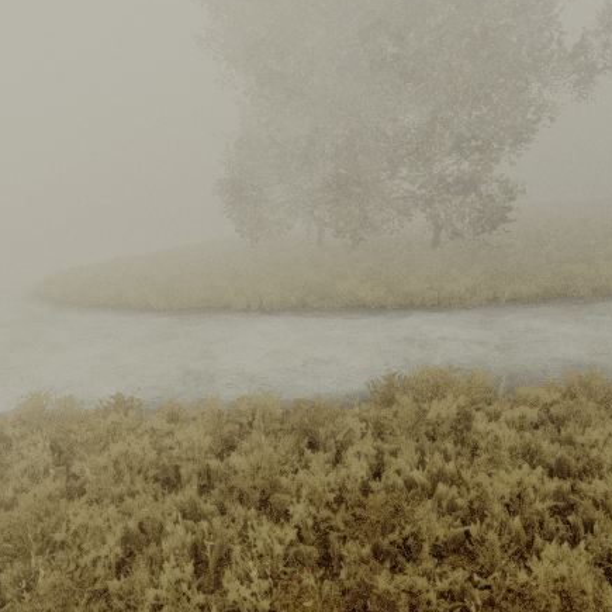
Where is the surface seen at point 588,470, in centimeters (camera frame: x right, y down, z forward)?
(313, 186, 517)

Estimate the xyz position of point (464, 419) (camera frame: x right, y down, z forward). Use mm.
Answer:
(2276, 1676, 6619)

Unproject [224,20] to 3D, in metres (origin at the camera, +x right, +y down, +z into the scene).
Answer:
(-4.22, -14.26, 23.66)

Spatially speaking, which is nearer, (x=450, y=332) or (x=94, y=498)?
(x=94, y=498)

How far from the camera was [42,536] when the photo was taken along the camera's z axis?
14.3 feet

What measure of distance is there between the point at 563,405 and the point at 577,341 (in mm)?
4402

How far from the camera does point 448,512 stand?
457 cm

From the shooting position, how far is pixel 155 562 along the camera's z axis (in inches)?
152

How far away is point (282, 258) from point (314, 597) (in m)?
20.2

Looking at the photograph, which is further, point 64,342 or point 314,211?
point 314,211

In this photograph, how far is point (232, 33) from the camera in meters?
25.0

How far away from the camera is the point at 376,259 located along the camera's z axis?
20.4m

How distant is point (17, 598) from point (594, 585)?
4768 mm

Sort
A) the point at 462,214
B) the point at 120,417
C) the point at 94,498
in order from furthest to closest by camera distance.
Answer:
the point at 462,214 > the point at 120,417 > the point at 94,498

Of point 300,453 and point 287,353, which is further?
point 287,353

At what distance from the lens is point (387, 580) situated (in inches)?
132

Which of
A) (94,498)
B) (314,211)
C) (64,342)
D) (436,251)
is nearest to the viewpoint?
(94,498)

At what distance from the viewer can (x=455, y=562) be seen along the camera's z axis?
410cm

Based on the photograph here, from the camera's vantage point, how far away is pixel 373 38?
55.0 feet

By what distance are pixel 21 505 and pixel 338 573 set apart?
3067mm

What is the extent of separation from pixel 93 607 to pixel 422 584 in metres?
2.69

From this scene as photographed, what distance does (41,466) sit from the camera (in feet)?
17.6
